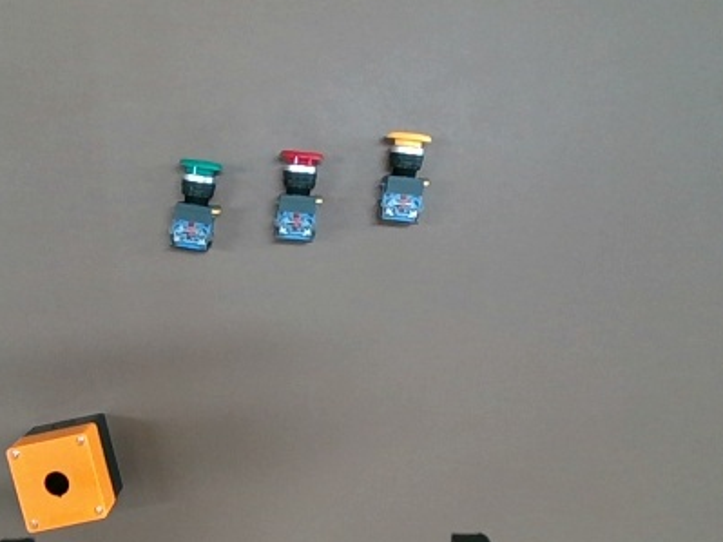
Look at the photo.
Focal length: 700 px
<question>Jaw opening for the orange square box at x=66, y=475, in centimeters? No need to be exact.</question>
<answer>8 centimeters</answer>
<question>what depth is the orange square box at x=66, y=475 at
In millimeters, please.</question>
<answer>597 millimeters</answer>
